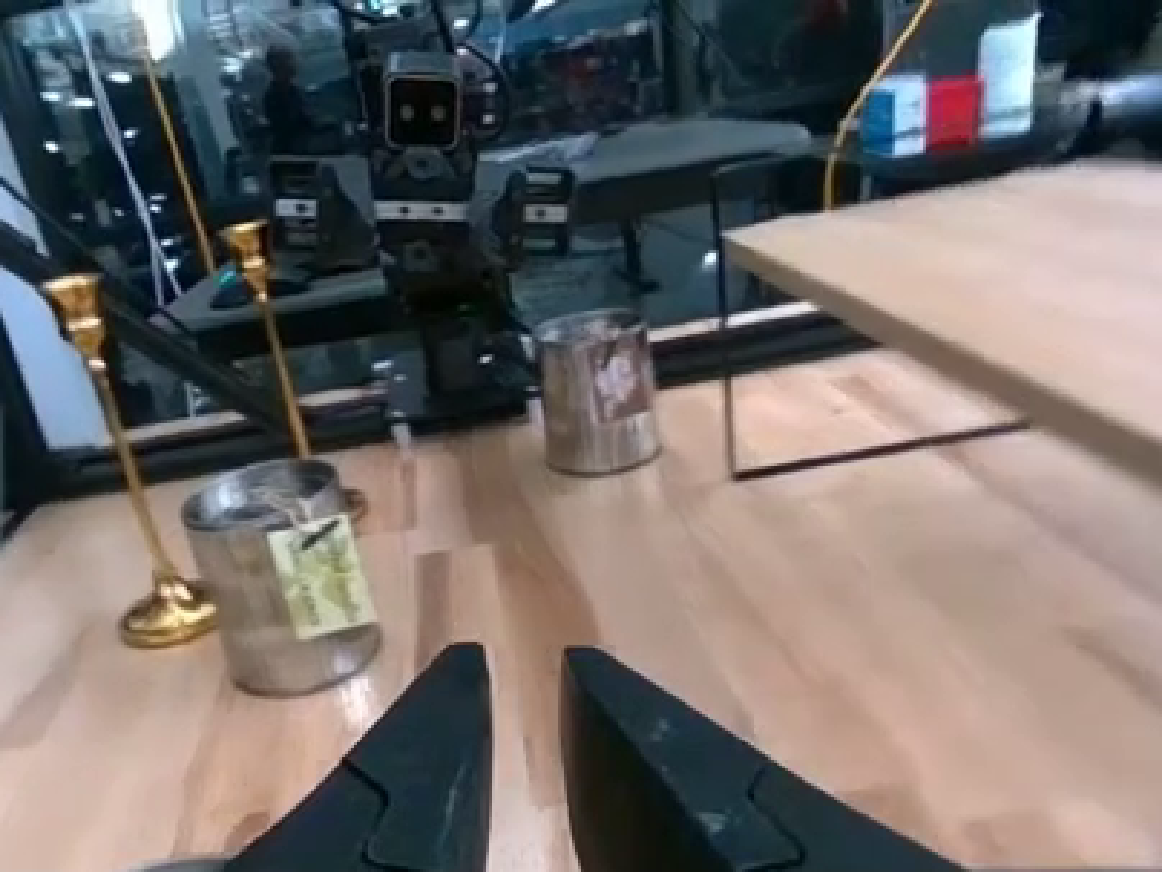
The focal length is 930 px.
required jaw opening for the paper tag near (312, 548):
3.5 cm.
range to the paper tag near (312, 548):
40.5 cm.
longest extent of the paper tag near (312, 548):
5.0 cm.
